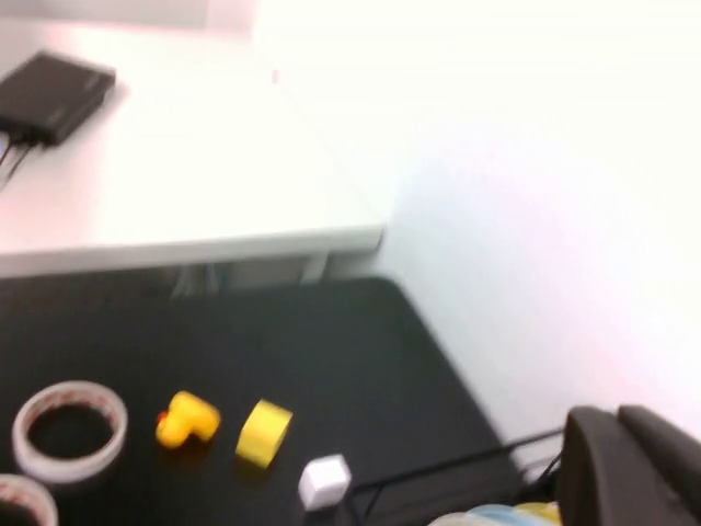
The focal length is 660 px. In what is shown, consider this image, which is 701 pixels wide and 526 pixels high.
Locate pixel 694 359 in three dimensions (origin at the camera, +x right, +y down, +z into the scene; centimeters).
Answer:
(28.5, 6.8, 55.1)

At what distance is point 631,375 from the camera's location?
0.61m

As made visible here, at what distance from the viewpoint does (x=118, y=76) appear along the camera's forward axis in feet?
3.58

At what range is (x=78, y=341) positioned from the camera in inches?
26.83

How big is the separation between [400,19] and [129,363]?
1.782ft

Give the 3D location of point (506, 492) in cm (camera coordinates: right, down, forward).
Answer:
(16.3, 22.1, 68.7)

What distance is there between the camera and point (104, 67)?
110.1 centimetres

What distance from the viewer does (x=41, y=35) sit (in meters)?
1.13

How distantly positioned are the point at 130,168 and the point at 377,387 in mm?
465

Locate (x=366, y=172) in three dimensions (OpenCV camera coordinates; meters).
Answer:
(0.028, -0.157, 0.994)

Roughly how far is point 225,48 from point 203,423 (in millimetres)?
879

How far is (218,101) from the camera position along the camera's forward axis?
1122 millimetres

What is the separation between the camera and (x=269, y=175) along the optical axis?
1.00 metres

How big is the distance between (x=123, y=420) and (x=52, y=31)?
0.83m

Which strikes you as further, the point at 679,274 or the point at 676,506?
the point at 679,274

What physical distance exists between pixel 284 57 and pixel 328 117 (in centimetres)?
20.2

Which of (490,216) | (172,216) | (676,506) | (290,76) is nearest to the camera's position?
(676,506)

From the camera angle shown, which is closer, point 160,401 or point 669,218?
point 669,218

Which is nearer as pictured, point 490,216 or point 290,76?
point 490,216

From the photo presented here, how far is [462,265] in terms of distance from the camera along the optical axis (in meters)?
0.81

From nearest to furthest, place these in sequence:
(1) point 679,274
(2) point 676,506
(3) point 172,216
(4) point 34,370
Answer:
(2) point 676,506, (1) point 679,274, (4) point 34,370, (3) point 172,216

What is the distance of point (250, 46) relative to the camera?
1310 millimetres

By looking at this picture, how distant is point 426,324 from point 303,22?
573 mm
